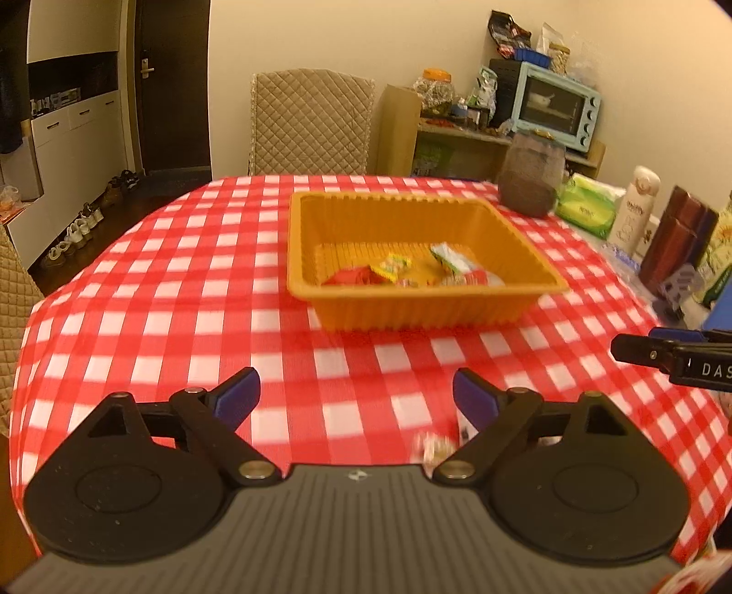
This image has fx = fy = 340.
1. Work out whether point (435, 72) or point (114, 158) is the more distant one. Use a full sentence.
Of point (435, 72) and point (114, 158), the more remote from the camera is point (114, 158).
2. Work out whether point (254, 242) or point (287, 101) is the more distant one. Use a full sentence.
Of point (254, 242) and point (287, 101), the more remote from the camera is point (287, 101).
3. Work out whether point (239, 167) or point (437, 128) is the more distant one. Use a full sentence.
Of point (239, 167) and point (437, 128), the more remote from the camera is point (239, 167).
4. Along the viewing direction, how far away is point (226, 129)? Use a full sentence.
By my estimate, point (226, 129) is 48.4in from the camera.
